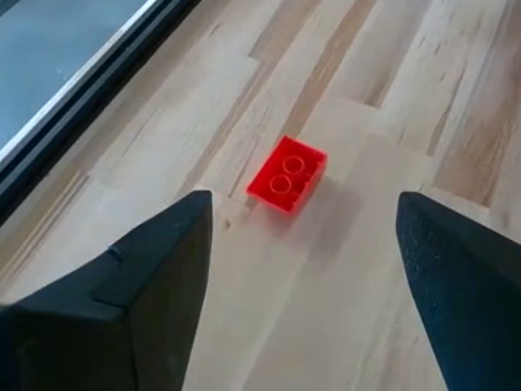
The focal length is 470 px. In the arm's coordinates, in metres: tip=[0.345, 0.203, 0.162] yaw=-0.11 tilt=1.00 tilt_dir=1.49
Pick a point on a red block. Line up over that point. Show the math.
Red block: pixel (286, 175)
Where the gripper would land: (307, 369)
Error right in the image: about -0.008 m
Error up in the image: about 0.107 m
Image right, in the arm's axes = (cos(yaw), sin(yaw)) = (cos(-0.11), sin(-0.11)) = (0.994, -0.110)
Image up, in the arm's axes = (-sin(yaw), cos(yaw)) = (0.110, 0.994)
Move = error right * image right + error up * image up = -0.008 * (0.994, -0.110) + 0.107 * (0.110, 0.994) = (0.004, 0.107) m
Goal = tip + move = (0.345, 0.203) + (0.004, 0.107) = (0.349, 0.310) m
Length of the move = sqrt(0.004^2 + 0.107^2) = 0.107 m
Lined up to begin with (within 0.02 m)? 0.107 >= 0.02, so no
